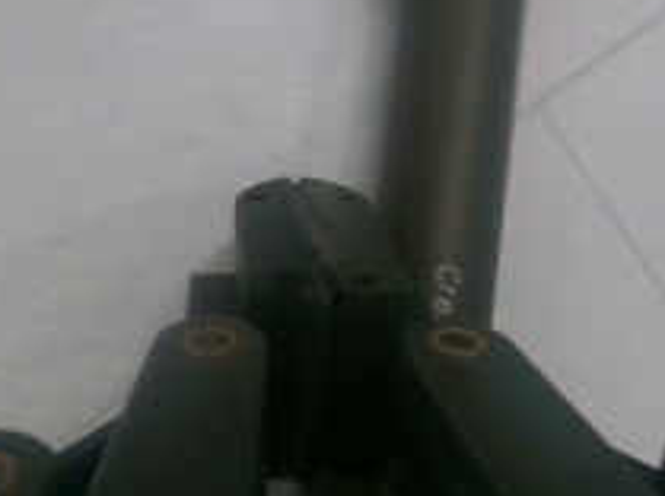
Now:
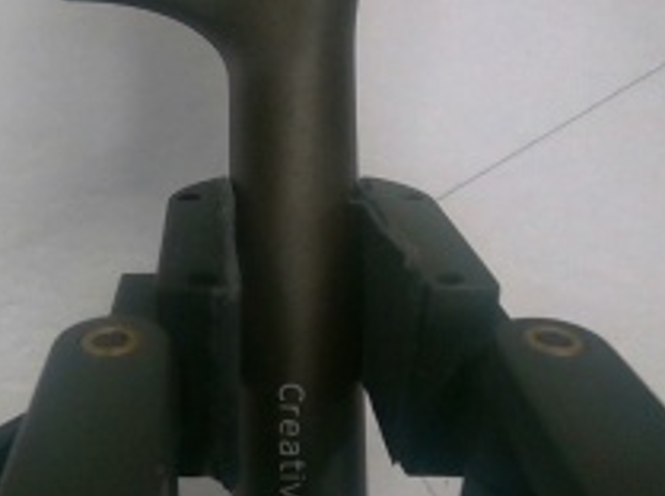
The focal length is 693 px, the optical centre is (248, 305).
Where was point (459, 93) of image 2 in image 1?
out of view
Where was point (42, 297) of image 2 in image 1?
[215, 131]
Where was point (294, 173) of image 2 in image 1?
moved
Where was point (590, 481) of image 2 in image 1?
on the gripper
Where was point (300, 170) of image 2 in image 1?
moved
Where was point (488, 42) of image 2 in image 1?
out of view
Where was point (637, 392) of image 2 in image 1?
on the gripper
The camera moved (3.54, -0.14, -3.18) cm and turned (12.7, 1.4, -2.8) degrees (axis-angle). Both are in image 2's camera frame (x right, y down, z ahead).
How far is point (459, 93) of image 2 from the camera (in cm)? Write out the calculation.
Same point in image 1: out of view, so can't triangulate
Depth ~ 17.5 cm
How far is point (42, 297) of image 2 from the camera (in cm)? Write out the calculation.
Same point in image 1: (215, 131)
Lens distortion: small
With the camera's turn undone = (215, 131) rotated by (-12.7, -1.4, 2.8) degrees = (204, 286)
Parallax in x = 204 - 42 = 162 px
Pixels from centre = 204 - 248 = -44 px
Depth = (focal length * move right - pixels from centre * move ahead) / parallax = (693 * 3.54 - (-44) * (-3.18)) / 162 = (2453.22 - 139.92) / 162 = 2313.3 / 162 = 14.3 cm
